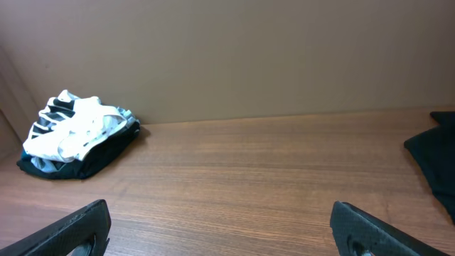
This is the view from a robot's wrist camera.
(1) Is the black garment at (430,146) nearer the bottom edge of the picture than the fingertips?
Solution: No.
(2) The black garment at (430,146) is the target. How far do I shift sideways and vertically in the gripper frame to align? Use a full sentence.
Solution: The in-plane displacement from the gripper axis to the black garment at (430,146) amounts to 0.332 metres right and 0.112 metres down.
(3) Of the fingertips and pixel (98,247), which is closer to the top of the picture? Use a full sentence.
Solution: The fingertips are closer to the top edge than pixel (98,247).
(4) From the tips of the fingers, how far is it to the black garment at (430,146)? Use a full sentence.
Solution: From the fingertips, the distance to the black garment at (430,146) comes to 0.434 metres.
